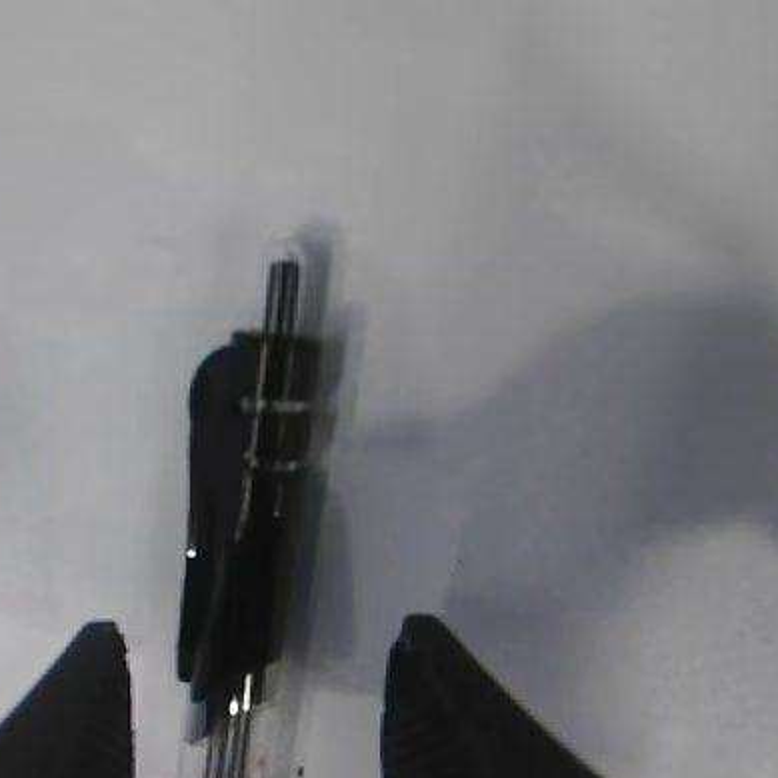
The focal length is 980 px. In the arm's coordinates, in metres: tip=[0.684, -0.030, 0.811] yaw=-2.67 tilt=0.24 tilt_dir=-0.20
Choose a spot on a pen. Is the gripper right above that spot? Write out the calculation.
Pen: pixel (253, 389)
Spot straight below the gripper: (257, 628)
Gap right in the picture ≈ -0.001 m
Gap up in the picture ≈ 0.031 m
Picture right, in the arm's axes = (cos(yaw), sin(yaw)) = (cos(-2.67), sin(-2.67)) = (-0.891, -0.454)
Picture up, in the arm's axes = (-sin(yaw), cos(yaw)) = (0.454, -0.891)
Move = gap right × picture right + gap up × picture up = -0.001 × (-0.891, -0.454) + 0.031 × (0.454, -0.891) = (0.015, -0.027) m
Goal = tip + move = (0.684, -0.030) + (0.015, -0.027) = (0.699, -0.057) m
Length of the move = √(0.015² + (-0.027)²) = 0.031 m
Lined up (within 0.02 m)? 0.031 ≥ 0.02, so no
